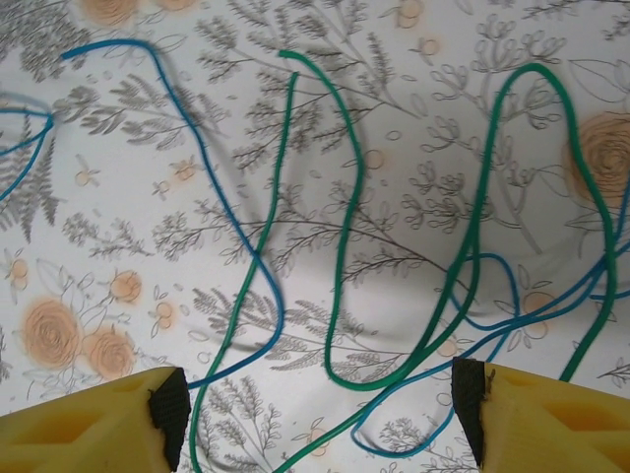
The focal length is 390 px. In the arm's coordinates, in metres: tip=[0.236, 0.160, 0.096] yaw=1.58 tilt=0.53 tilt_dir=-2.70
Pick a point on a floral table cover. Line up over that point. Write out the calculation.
Floral table cover: pixel (125, 260)
Spot straight below the gripper: (364, 320)
Gap right in the picture ≈ -0.128 m
Gap up in the picture ≈ 0.028 m
Picture right, in the arm's axes = (cos(yaw), sin(yaw)) = (cos(1.58), sin(1.58)) = (-0.009, 1.000)
Picture up, in the arm's axes = (-sin(yaw), cos(yaw)) = (-1.000, -0.009)
Move = gap right * picture right + gap up * picture up = -0.128 * (-0.009, 1.000) + 0.028 * (-1.000, -0.009) = (-0.027, -0.128) m
New position = tip + move = (0.236, 0.160) + (-0.027, -0.128) = (0.209, 0.032) m
Length of the move = sqrt((-0.027)^2 + (-0.128)^2) = 0.131 m
Lined up to begin with (within 0.02 m)? 0.131 >= 0.02, so no
